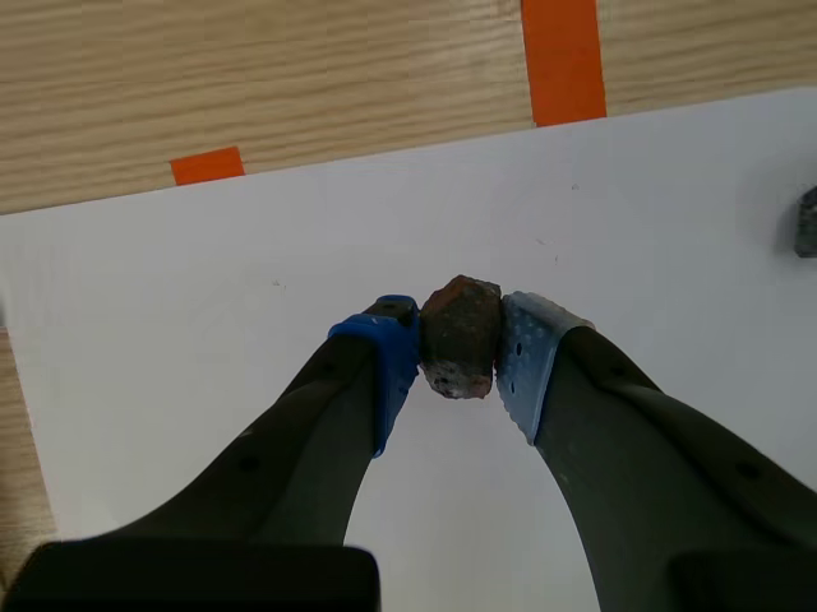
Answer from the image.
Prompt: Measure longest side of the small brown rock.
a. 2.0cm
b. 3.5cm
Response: b

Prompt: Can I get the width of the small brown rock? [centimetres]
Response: 2.2cm

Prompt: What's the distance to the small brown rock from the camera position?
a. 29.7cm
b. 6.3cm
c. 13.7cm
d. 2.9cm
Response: c

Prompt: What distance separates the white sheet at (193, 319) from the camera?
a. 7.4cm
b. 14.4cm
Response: b

